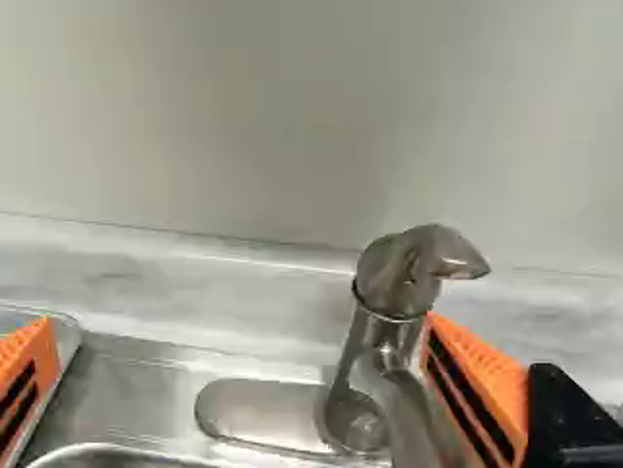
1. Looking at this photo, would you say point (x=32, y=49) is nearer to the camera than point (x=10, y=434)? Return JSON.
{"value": false}
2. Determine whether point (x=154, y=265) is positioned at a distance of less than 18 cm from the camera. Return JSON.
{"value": false}
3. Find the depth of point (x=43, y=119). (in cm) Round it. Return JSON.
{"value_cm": 33}
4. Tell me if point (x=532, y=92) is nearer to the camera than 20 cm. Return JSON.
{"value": false}
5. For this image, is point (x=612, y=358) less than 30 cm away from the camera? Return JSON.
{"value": false}
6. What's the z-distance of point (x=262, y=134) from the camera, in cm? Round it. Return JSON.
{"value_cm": 34}
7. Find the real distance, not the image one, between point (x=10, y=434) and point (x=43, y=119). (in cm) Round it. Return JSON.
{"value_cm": 27}
